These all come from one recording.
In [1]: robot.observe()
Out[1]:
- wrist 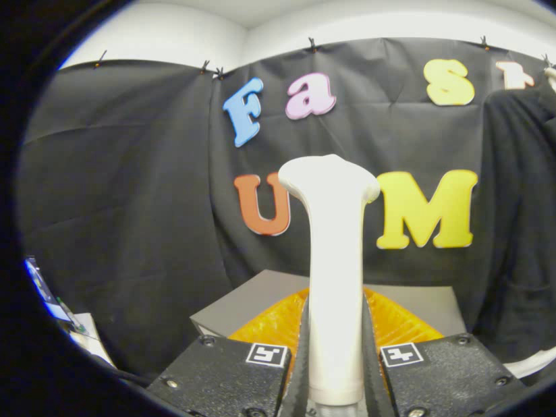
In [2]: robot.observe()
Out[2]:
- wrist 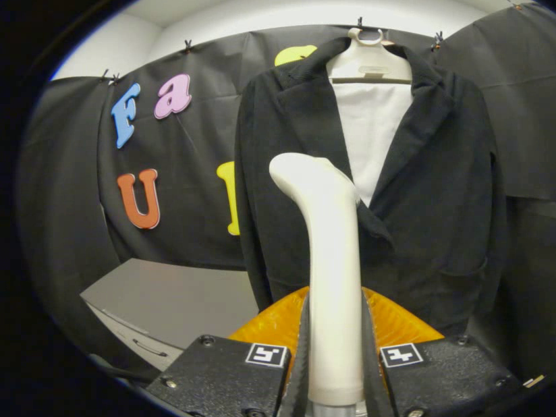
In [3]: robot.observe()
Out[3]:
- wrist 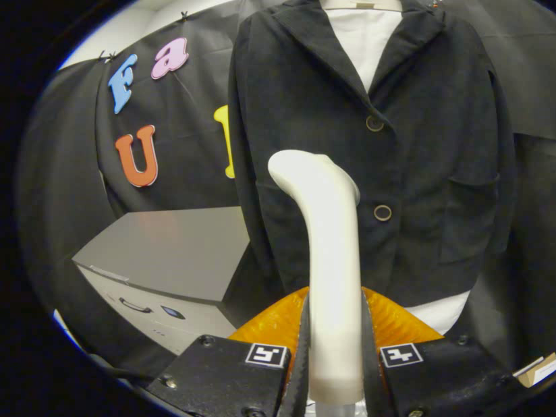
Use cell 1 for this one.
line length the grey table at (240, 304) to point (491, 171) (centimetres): 58.2
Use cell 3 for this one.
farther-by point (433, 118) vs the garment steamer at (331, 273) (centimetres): 7.3
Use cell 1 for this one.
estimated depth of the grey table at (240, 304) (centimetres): 44.9
